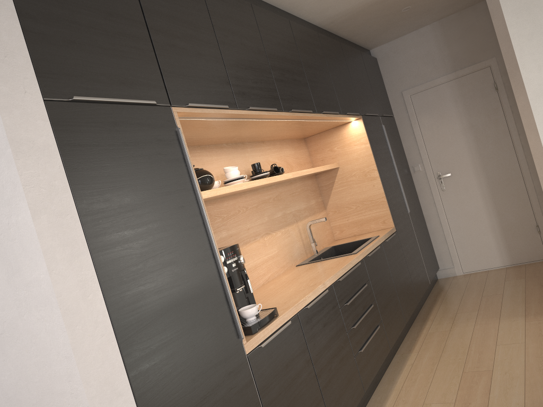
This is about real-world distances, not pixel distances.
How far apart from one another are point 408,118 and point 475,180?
98 centimetres

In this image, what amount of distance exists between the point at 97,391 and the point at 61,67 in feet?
3.34

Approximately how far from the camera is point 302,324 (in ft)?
7.96

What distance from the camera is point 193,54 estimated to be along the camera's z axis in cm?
221

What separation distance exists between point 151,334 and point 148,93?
3.05 ft

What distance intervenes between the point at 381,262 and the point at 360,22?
2.16m

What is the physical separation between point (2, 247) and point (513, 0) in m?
3.51

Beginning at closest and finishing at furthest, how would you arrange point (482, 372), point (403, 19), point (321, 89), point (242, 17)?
point (242, 17) < point (482, 372) < point (321, 89) < point (403, 19)

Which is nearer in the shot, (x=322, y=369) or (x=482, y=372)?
(x=322, y=369)

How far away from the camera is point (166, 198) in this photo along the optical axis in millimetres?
1803

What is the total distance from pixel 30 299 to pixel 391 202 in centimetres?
349

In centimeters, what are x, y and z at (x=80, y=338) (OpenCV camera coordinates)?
(-55, 39, 135)

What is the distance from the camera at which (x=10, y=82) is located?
1364 mm

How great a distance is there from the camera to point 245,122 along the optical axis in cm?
273

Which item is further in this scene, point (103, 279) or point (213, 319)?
point (213, 319)

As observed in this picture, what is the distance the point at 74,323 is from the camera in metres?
1.34

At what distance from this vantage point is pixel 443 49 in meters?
4.96

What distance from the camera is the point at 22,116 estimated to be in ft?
4.49

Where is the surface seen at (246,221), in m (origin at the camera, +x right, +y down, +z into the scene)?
(-0.17, 0.13, 3.31)

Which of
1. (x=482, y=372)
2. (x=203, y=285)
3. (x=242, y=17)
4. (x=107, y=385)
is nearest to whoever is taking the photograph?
(x=107, y=385)

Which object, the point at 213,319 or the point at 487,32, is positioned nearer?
the point at 213,319

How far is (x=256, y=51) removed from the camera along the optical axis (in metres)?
2.77

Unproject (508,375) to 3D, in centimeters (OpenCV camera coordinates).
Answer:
(140, 102, 278)
